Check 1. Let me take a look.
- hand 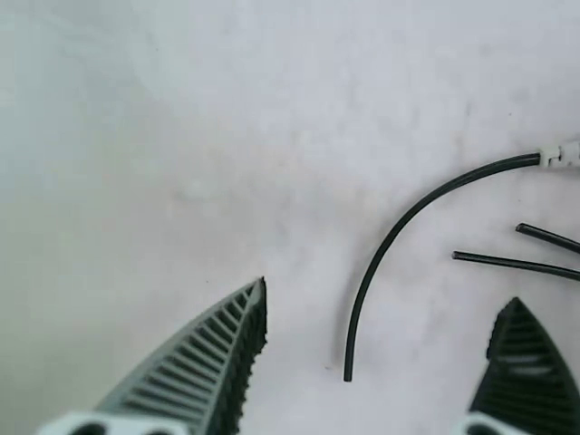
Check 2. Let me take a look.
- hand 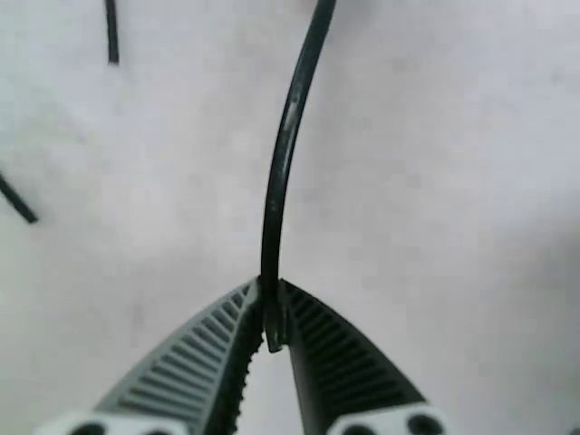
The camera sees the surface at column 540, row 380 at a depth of 19.9 centimetres.
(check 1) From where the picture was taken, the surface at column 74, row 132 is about 17.1 centimetres away.
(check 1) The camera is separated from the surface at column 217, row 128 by 16.8 centimetres.
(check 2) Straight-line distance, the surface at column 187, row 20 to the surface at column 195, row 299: 12.4 centimetres.
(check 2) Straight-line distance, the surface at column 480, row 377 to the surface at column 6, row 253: 23.9 centimetres.
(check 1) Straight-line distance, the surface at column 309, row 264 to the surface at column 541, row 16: 13.8 centimetres.
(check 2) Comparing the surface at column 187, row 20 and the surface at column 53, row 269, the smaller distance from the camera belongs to the surface at column 187, row 20.
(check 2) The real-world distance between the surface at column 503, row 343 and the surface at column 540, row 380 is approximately 2.9 centimetres.
